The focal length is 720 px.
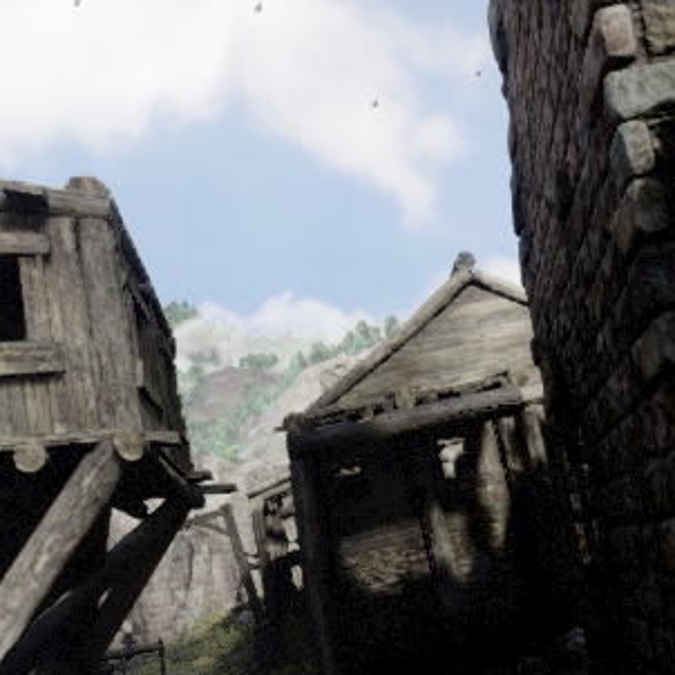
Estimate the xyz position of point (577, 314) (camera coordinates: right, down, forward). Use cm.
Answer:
(236, -18, 696)

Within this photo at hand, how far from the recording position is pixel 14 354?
7.71 meters

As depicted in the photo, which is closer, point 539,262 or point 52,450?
point 52,450

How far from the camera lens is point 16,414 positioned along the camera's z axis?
759 cm

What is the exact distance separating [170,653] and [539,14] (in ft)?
83.6

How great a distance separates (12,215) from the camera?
8.30m

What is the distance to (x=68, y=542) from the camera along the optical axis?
710cm

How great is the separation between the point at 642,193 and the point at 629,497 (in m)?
2.55

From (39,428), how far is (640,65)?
20.7ft

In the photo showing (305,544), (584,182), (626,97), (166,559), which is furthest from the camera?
(166,559)

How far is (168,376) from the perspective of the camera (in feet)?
38.8

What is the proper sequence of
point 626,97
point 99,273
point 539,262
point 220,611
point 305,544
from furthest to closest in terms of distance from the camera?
point 220,611 → point 305,544 → point 539,262 → point 99,273 → point 626,97

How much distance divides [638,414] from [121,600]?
29.7 feet

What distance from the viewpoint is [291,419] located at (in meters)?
13.7

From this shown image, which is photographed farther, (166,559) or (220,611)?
(220,611)

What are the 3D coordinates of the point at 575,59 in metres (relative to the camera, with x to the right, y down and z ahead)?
(1.87, -2.08, 5.87)

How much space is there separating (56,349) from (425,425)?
7595 mm

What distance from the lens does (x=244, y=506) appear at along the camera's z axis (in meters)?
38.7

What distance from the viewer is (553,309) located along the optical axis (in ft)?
27.6

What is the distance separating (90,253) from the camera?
8.14m

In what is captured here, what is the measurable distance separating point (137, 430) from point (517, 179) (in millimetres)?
5826

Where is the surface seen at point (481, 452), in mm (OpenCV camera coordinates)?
(3238, 2634, 15514)

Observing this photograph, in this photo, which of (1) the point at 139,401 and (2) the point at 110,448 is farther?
(1) the point at 139,401
